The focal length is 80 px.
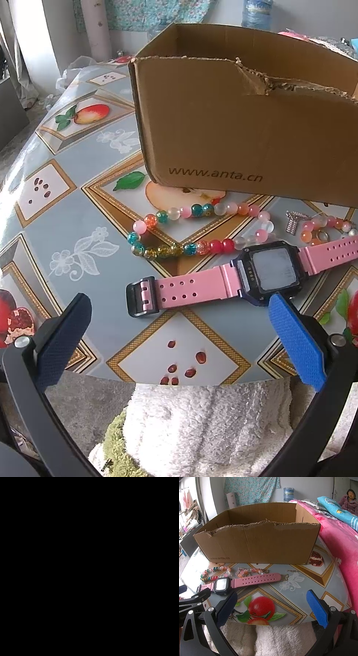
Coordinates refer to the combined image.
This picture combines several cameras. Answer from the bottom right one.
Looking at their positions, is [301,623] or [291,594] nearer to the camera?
[301,623]

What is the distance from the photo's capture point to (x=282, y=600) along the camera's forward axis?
0.16 m

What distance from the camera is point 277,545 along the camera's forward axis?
167 millimetres

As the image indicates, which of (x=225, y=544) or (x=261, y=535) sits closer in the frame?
(x=261, y=535)

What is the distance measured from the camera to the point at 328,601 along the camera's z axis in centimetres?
14.0

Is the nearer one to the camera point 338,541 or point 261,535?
point 261,535

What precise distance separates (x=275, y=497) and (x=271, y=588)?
7.469 feet

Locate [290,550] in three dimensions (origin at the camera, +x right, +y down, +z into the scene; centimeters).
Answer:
(4.6, -3.5, 17.3)

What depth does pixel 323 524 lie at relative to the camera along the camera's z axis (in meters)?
0.34

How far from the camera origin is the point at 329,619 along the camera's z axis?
52 mm

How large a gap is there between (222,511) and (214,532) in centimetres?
203.7

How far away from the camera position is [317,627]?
4.37 inches

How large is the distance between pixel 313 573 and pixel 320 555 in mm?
78

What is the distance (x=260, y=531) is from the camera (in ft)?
0.47

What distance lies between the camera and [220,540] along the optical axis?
0.16 meters

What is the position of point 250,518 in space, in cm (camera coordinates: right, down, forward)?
(-8.2, -21.7, 33.0)

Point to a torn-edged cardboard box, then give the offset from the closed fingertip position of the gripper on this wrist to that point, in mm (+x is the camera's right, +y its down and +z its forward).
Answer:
[258,546], offset (-26, -82, 45)

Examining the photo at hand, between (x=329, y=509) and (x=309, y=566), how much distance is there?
72.9 cm
